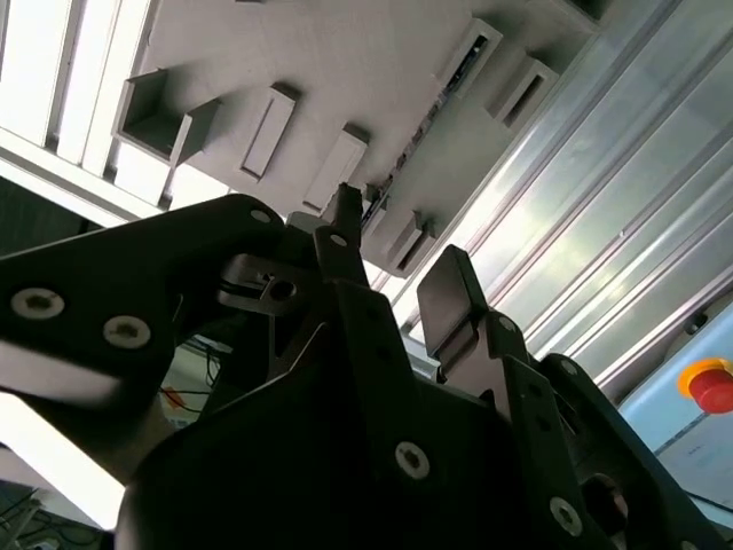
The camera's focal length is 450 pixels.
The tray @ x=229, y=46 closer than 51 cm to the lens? yes
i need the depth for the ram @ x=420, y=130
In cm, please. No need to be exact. Roughly 26 cm from the viewpoint.
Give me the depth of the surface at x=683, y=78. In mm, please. Around 250 mm.
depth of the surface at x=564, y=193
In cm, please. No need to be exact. Roughly 29 cm.
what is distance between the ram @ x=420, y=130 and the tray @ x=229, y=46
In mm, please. Straight line: 118 mm.
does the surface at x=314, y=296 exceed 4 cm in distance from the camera yes
